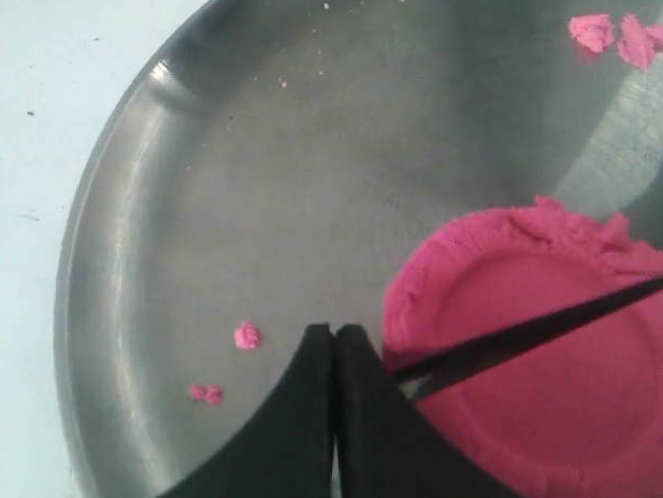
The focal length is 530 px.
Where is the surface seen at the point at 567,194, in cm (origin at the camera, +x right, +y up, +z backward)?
(6.8, 1.6, -15.3)

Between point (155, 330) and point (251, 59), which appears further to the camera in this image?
point (251, 59)

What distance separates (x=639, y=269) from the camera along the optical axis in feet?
0.367

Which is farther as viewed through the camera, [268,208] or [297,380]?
[268,208]

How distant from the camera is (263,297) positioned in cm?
15.2

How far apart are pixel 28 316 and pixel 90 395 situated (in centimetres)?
4.3

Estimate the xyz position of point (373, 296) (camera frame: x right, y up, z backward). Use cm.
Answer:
(1.2, -1.3, -14.8)

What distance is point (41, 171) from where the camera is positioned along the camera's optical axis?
18.5 cm

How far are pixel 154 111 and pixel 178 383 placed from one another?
8.8 centimetres

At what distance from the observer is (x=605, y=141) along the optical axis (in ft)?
0.522

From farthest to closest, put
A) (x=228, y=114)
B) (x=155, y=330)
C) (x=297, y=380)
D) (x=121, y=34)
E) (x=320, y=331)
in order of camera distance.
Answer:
(x=121, y=34) → (x=228, y=114) → (x=155, y=330) → (x=320, y=331) → (x=297, y=380)

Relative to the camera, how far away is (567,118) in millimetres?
164

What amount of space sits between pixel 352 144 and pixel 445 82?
39mm

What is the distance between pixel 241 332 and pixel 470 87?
0.108 m

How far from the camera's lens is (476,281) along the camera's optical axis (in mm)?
118

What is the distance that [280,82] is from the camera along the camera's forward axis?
0.185 metres

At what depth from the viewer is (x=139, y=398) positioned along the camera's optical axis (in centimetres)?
14.0

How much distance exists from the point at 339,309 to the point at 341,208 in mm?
32

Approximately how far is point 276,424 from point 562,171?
119mm

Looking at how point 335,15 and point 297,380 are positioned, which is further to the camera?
point 335,15

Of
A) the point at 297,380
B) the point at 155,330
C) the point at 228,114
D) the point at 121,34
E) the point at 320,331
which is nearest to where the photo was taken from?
the point at 297,380

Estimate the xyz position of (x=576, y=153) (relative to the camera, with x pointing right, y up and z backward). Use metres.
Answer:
(0.073, 0.029, -0.159)

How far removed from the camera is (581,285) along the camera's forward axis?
0.114m
